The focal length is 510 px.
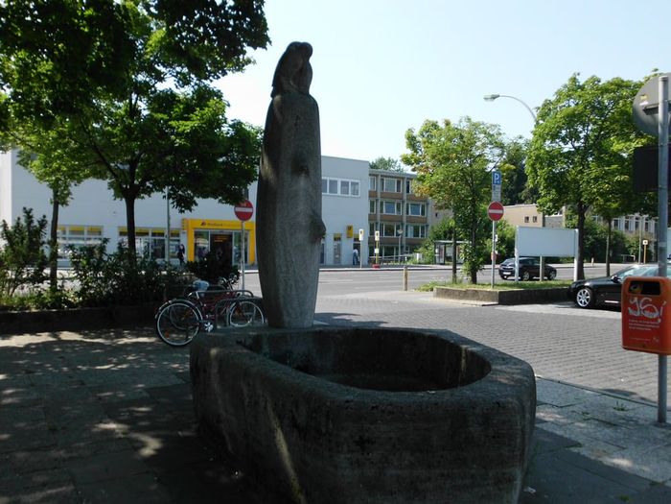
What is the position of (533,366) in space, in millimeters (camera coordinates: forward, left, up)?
(7176, -2775, -1599)

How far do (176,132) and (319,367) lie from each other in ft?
24.7

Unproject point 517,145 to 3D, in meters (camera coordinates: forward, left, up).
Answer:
(19.20, -6.82, 3.99)

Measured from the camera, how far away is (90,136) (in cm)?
1066

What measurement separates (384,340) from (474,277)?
51.6 ft

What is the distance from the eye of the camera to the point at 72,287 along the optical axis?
10.3 m

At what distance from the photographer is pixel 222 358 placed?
3.70 meters

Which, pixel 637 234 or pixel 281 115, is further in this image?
pixel 637 234

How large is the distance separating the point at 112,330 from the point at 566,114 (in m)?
15.4

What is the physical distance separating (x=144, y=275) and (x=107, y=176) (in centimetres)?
391

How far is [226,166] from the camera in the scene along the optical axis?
11766mm

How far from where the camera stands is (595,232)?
201ft

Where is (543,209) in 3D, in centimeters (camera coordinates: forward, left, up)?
(1850, -754, 152)

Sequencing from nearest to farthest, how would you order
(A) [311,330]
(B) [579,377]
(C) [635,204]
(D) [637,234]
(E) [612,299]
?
(A) [311,330] < (B) [579,377] < (E) [612,299] < (C) [635,204] < (D) [637,234]

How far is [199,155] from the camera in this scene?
1073 centimetres

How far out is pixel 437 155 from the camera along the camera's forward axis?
61.2ft

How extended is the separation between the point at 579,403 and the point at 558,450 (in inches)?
62.6

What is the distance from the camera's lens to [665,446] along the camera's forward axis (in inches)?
167

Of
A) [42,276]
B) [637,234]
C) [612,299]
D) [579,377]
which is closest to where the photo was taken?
[579,377]

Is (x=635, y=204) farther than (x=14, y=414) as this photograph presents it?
Yes

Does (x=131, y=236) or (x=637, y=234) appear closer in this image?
(x=131, y=236)

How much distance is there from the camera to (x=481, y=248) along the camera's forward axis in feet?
64.1

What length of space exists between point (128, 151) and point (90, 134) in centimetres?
81
